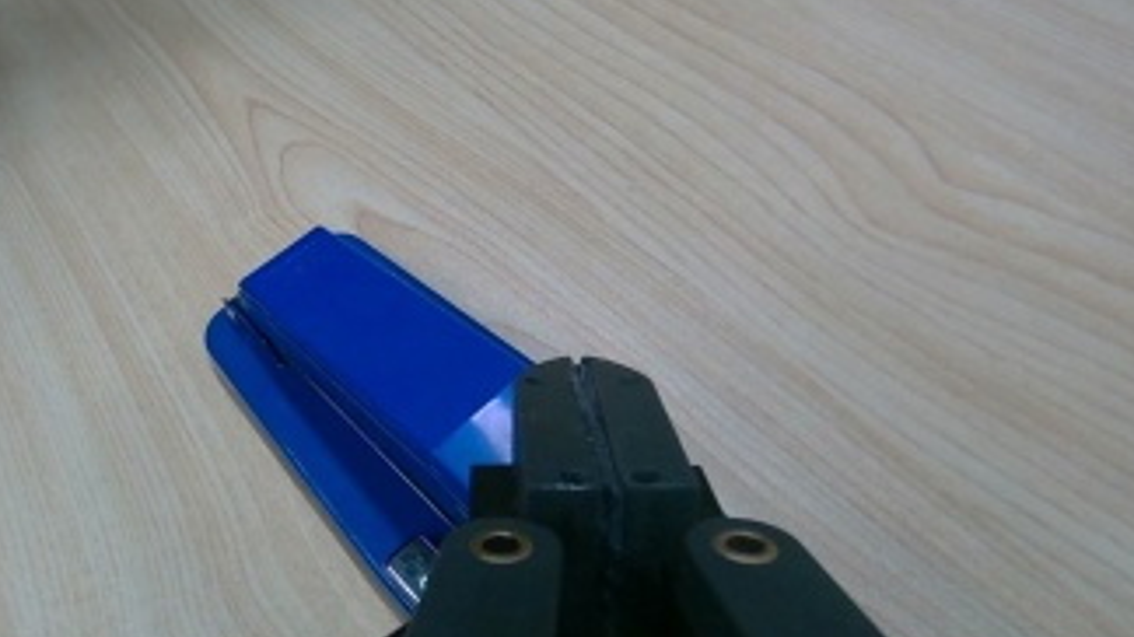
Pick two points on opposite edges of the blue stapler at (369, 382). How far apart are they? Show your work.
Physical span ≈ 5.0 cm
Edges: (301, 479), (433, 294)
Apparent span = √((433 − 301)² + (479 − 294)²) = 227 px
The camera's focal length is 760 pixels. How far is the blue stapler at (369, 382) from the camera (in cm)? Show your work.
Depth = focal length × physical span ÷ apparent span = 760 × 5.0 ÷ 227 = 16.7 cm
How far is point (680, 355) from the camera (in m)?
0.178
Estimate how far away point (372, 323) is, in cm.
16.9
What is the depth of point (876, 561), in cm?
14.7
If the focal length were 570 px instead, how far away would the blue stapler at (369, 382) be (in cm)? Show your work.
Depth = focal length × physical span ÷ apparent span = 570 × 5.0 ÷ 227 = 12.6 cm
